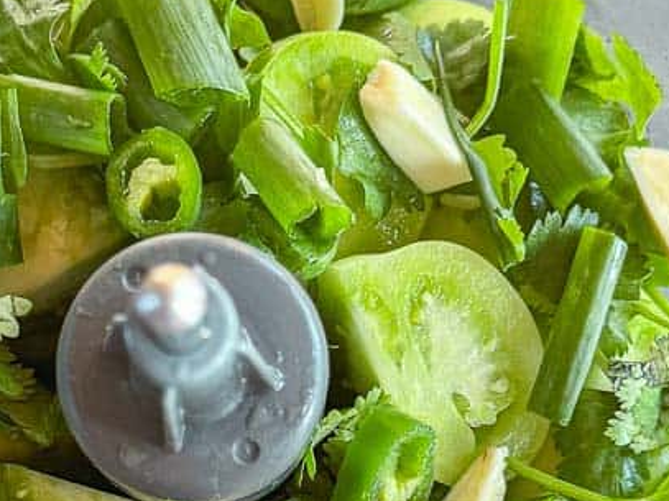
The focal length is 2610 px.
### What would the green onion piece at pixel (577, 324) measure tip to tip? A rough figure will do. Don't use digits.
three centimetres

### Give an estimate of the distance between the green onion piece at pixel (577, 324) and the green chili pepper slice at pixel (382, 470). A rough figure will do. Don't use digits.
three centimetres

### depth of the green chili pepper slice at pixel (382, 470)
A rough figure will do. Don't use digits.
thirty-three centimetres

